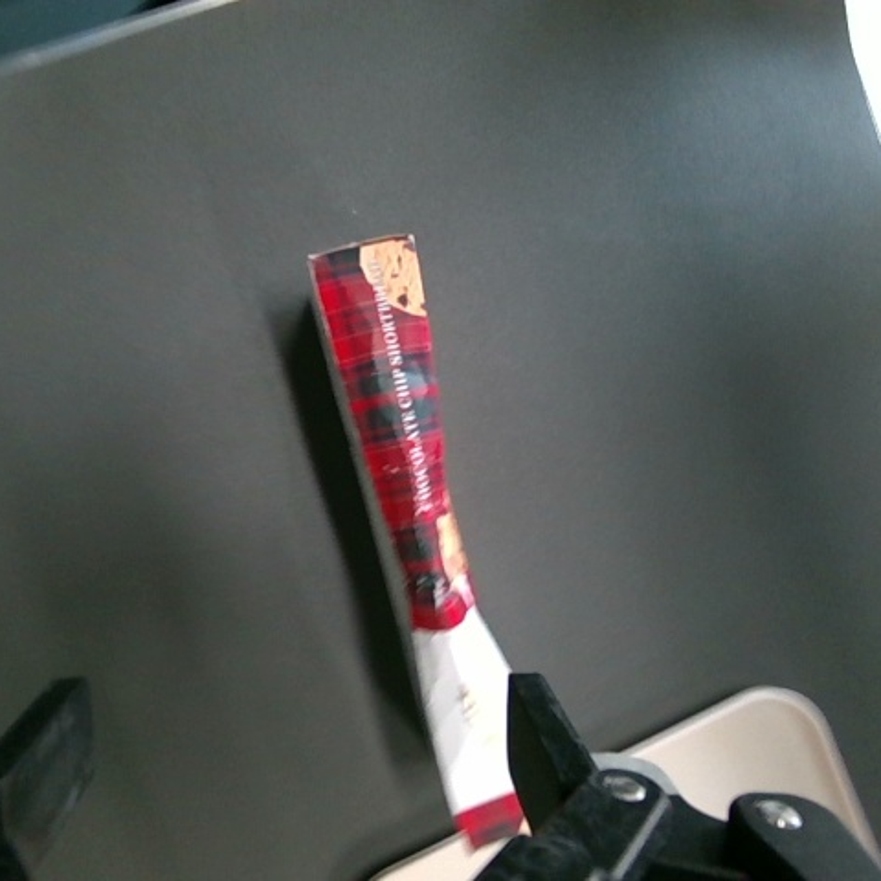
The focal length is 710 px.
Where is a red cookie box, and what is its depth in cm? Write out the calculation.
Pixel: (406, 524)
Opposite edges: (359, 242), (490, 841)
Size in pixels = √((490 − 359)² + (841 − 242)²) = 613 px
Real size ≈ 24.0 cm
Depth = focal length × real size ÷ size in pixels = 710 × 24.0 ÷ 613 = 27.8 cm
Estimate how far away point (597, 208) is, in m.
0.36
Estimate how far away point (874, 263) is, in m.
0.38
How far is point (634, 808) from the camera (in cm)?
9.8
